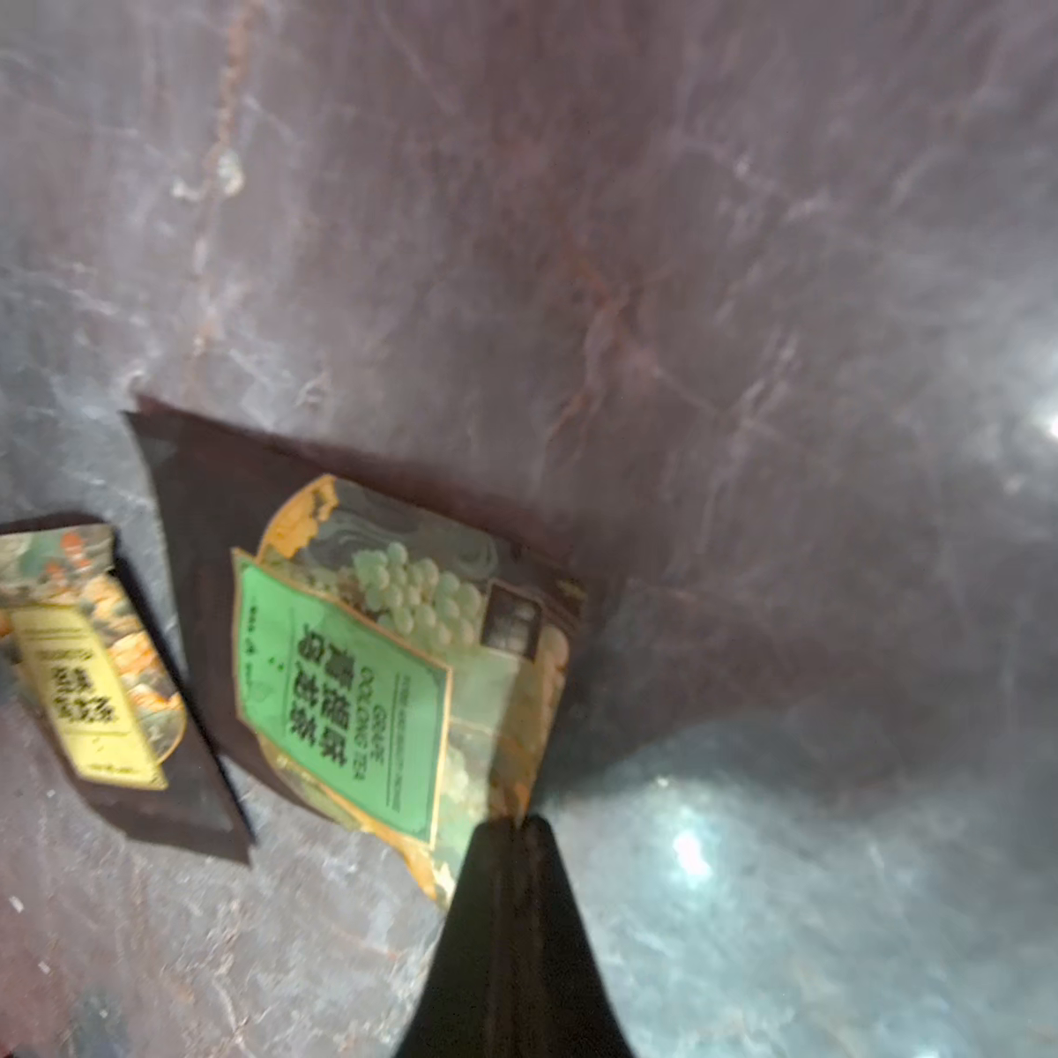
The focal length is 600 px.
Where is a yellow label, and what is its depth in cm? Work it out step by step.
Pixel: (67, 663)
Endpoints: (39, 605), (125, 786)
Size in pixels = √((125 - 39)² + (786 - 605)²) = 200 px
True size ≈ 5.0 cm
Distance = focal length · true size / size in pixels = 600 · 5.0 / 200 = 15.0 cm
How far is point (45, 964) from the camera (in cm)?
29.3
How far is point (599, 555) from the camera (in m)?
0.079
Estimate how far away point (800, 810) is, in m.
0.082
